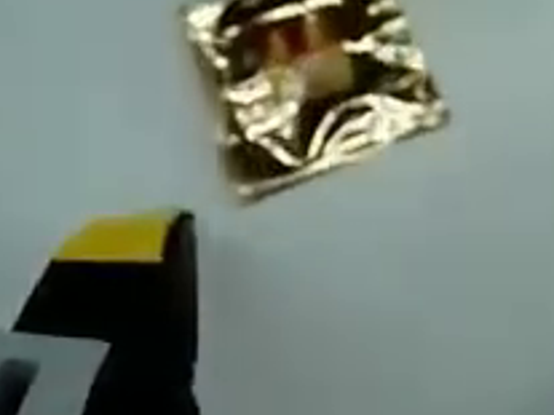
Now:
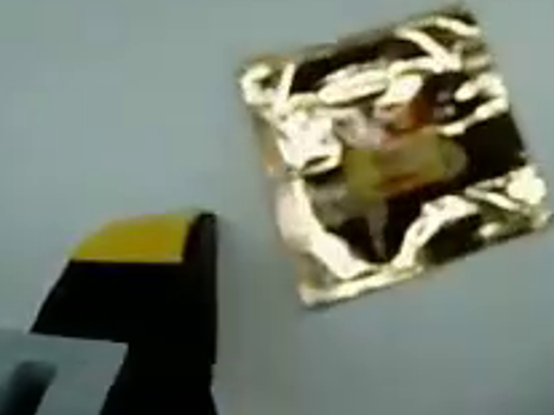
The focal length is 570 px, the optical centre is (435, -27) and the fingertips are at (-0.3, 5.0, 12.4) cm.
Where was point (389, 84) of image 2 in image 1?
[304, 12]
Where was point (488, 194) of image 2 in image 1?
[387, 97]
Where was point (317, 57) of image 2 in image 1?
out of view
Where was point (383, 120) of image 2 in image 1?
[298, 42]
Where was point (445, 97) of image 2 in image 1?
[352, 20]
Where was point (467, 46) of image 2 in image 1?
out of view
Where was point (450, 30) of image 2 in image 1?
out of view
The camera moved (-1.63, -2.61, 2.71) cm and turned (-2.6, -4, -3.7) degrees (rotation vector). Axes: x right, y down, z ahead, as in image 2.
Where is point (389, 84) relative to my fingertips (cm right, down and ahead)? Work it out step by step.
Match in image 1: (304, 12)
Lens distortion: small
Corrected for the turn = (304, 12) rotated by (2.6, 4, 3.7) degrees = (344, -21)
Parallax in y = -21 − 84 = -105 px
Pixels from centre = -21 − (-27) = 6 px
Depth = (focal length × move down − pixels from centre × move ahead) ÷ parallax = (570 × (-2.61) − 6 × 2.71) ÷ (-105) = (-1487.7 − 16.26) ÷ (-105) = -1503.96 ÷ (-105) = 14.3 cm
Right of the camera = (x − centre x) × depth ÷ focal length = (389 − 435) × 14.3 ÷ 570 = -1.2 cm
Down from the camera = (y − centre y) × depth ÷ focal length = (84 − (-27)) × 14.3 ÷ 570 = 2.8 cm
Offset = (right, down, depth) − fingertips = (-1.2, 2.8, 14.3) − (-0.3, 5.0, 12.4) = (-0.9, -2.2, 1.9) cm
Would closing now pinch that exact spot? no
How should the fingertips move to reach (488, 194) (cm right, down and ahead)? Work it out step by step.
Match in image 1: (387, 97)
Lens distortion: noticeable, but triangulation still works here
Corrected for the turn = (387, 97) rotated by (2.6, 4, 3.7) degrees = (420, 68)
Parallax in y = 68 − 194 = -126 px
Pixels from centre = 68 − (-27) = 95 px
Depth = (focal length × move down − pixels from centre × move ahead) ÷ parallax = (570 × (-2.61) − 95 × 2.71) ÷ (-126) = (-1487.7 − 257.45) ÷ (-126) = -1745.15 ÷ (-126) = 13.9 cm
Right of the camera ≈ 1.4 cm
Down from the camera ≈ 5.7 cm
Offset = (right, down, depth) − fingertips = (1.4, 5.7, 13.9) − (-0.3, 5.0, 12.4) = (1.7, 0.7, 1.5) cm
Would closing now pinch that exact spot? maybe
